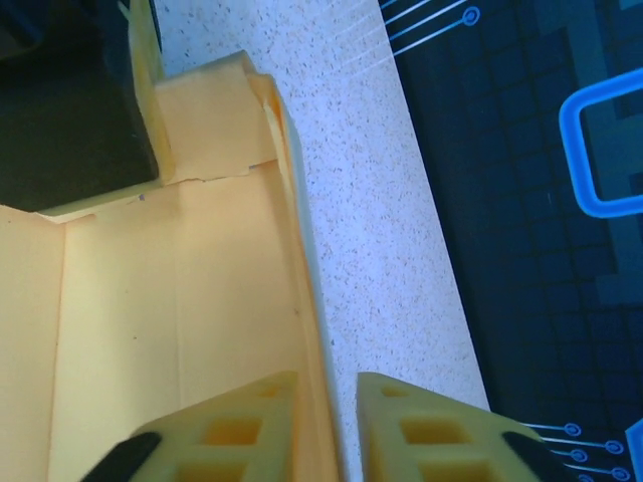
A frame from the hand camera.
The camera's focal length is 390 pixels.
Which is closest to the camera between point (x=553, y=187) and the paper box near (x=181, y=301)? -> the paper box near (x=181, y=301)
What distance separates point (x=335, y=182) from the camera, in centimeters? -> approximately 31.8 cm
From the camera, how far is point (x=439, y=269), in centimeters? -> approximately 45.6 cm
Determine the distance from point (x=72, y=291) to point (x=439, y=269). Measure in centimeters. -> approximately 38.7 cm
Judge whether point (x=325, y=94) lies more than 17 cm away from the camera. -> yes
